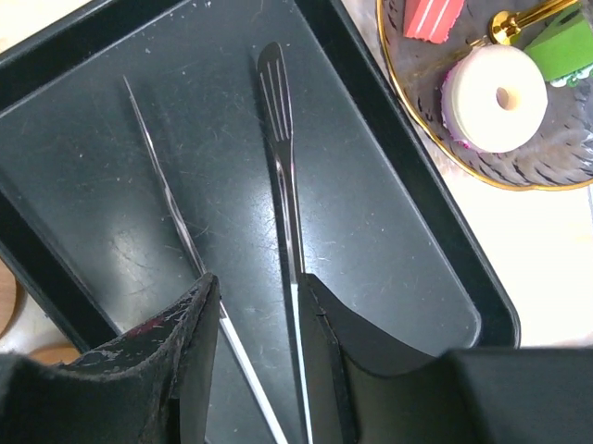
Can you tell how far the spot at pixel (x=366, y=219) is from the camera? -> approximately 11.0 inches
Which of the two, the spot at pixel (x=460, y=413) or the spot at pixel (x=71, y=237), is further from the camera? -> the spot at pixel (x=71, y=237)
What distance is the spot at pixel (x=179, y=71) from the camera at? -> approximately 9.5 inches
